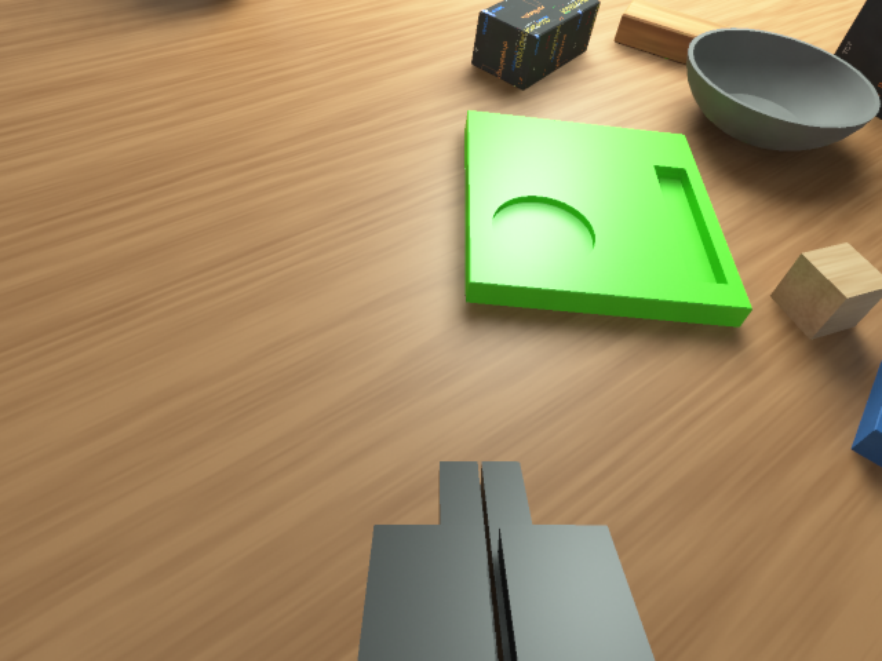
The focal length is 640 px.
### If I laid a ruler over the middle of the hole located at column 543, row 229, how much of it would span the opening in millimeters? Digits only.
49

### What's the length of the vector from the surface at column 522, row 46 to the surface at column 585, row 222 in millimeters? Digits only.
142

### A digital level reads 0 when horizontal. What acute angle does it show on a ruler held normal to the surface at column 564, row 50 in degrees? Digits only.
0

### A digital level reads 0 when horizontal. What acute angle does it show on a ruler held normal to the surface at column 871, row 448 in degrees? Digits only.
0

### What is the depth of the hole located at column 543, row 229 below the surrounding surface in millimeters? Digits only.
4

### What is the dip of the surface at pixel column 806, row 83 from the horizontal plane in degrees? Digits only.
52

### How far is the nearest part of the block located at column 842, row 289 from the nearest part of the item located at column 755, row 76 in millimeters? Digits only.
88

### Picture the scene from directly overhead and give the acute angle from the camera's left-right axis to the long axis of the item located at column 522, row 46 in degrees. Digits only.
51

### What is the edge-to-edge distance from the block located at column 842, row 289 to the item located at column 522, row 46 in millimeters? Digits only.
197

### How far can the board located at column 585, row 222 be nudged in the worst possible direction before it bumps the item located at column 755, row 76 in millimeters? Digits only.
24

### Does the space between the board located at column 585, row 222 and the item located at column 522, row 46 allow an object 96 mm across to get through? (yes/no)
no

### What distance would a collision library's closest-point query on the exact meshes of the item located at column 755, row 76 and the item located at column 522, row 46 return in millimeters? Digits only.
66

